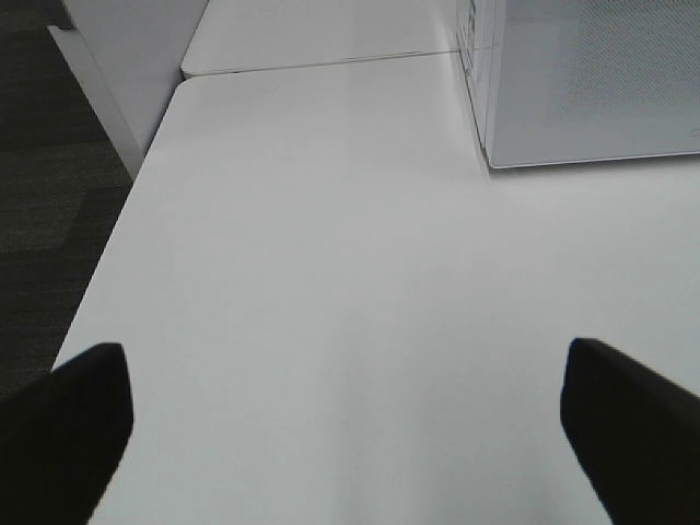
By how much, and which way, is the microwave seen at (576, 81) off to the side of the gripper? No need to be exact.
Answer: 19 centimeters right
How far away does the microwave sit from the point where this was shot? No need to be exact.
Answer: 44 centimeters
